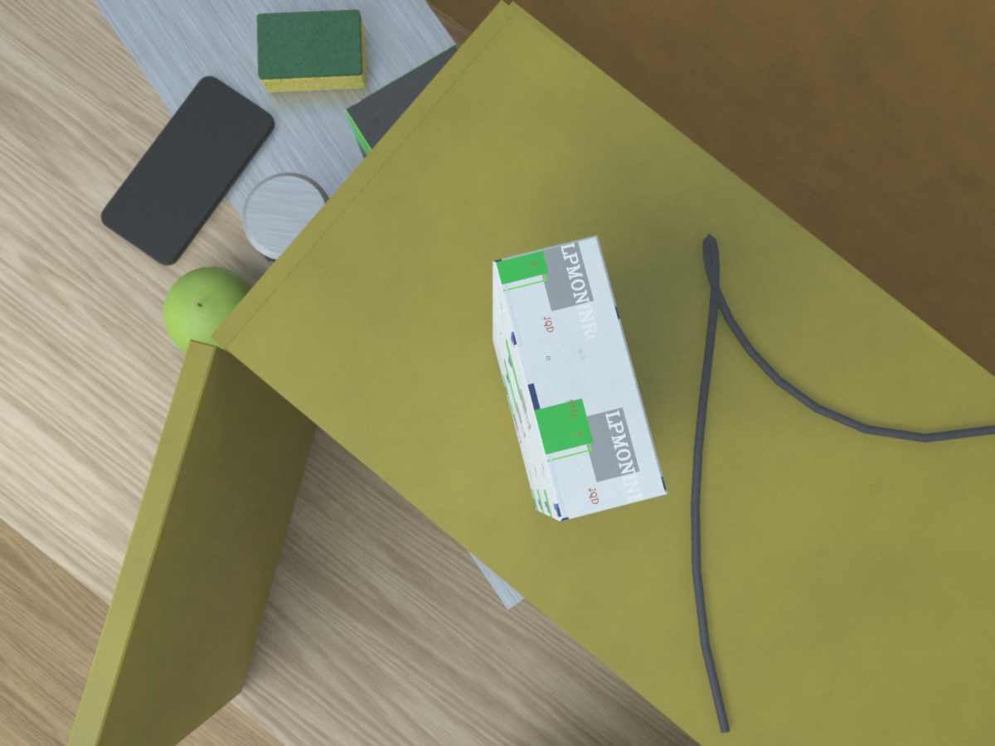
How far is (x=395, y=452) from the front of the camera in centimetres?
49.5

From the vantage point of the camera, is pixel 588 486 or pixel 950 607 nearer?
pixel 588 486

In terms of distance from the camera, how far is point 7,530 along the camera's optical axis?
5.378ft

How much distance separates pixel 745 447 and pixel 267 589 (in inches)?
17.58

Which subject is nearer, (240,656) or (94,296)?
(240,656)

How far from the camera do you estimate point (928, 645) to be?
48.5 centimetres

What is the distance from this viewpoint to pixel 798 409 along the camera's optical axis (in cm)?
49.8

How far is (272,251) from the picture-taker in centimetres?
71.3

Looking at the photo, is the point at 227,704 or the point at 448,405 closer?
the point at 448,405

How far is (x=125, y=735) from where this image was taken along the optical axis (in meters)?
0.519

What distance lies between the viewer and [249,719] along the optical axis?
1606mm

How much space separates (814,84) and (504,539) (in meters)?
0.890

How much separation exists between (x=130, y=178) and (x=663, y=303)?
1.745 ft

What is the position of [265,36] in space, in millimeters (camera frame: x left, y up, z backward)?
(193, 281, -825)

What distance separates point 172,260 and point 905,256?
3.357 feet

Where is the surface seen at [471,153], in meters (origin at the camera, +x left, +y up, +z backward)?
(0.014, 0.114, -0.513)

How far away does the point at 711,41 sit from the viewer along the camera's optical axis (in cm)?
124.6
